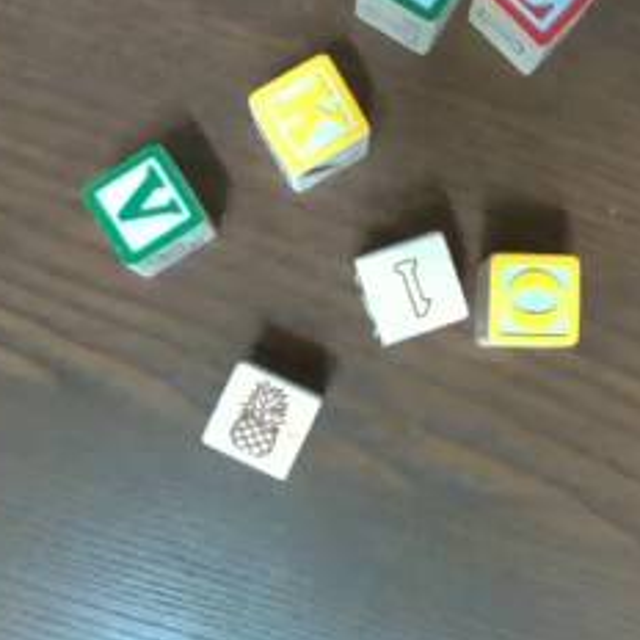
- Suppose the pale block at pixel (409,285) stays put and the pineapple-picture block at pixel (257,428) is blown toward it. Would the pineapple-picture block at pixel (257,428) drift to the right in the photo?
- Yes
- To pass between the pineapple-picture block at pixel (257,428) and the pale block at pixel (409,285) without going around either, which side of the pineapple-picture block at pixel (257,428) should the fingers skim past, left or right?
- Right
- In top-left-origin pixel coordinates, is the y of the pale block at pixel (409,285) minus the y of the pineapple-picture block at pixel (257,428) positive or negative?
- Negative
